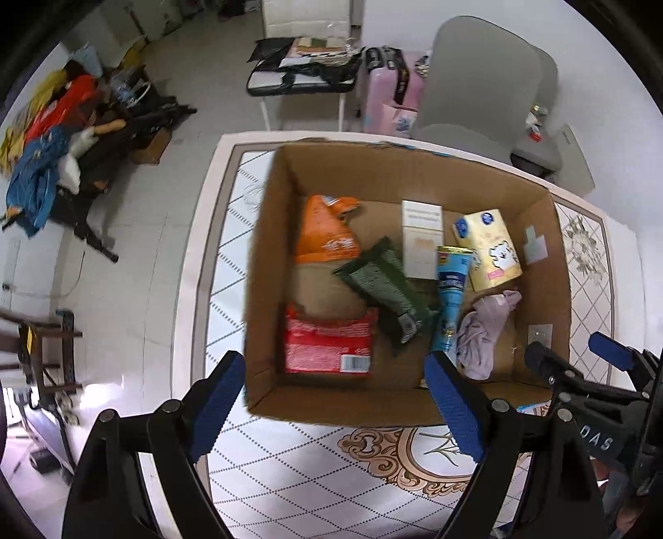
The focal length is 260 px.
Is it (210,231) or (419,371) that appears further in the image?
(210,231)

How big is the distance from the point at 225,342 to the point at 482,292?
1.140 feet

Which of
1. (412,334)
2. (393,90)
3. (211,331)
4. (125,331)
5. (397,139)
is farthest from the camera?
(125,331)

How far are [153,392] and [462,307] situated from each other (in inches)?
53.73

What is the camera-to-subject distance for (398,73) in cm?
69.3

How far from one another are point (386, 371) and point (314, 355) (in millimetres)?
91

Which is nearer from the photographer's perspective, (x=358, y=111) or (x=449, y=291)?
(x=449, y=291)

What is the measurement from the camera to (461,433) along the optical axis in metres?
0.070

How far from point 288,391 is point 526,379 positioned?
30.5cm

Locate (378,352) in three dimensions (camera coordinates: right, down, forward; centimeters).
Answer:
(5.2, 8.4, 28.9)

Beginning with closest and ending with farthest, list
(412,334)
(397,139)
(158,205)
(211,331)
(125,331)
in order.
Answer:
(412,334), (211,331), (397,139), (125,331), (158,205)

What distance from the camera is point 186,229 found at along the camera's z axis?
1.096 metres

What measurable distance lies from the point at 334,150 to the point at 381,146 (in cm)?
4.8

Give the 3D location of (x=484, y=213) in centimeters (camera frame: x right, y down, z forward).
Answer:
(19.0, -8.7, 27.4)

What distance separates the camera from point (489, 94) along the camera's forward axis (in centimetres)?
53.1

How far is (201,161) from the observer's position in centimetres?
117.1

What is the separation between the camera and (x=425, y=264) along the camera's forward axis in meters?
0.302

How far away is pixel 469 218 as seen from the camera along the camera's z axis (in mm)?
273

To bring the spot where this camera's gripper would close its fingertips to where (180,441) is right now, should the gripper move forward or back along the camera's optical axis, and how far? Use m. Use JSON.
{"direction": "back", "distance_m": 0.076}

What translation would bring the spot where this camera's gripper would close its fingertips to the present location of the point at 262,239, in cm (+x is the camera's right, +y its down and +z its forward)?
(-6.3, -7.2, 8.5)

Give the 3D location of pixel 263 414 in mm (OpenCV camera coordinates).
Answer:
(-56, 106, 177)

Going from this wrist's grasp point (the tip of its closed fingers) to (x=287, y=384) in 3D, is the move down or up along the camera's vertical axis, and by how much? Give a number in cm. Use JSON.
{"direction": "down", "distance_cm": 8.5}

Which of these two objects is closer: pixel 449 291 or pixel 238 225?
pixel 449 291

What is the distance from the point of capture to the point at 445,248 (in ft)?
0.972

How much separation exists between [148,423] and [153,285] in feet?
4.287

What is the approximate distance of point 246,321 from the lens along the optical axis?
19.1 centimetres

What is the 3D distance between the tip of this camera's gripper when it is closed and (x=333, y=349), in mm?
135
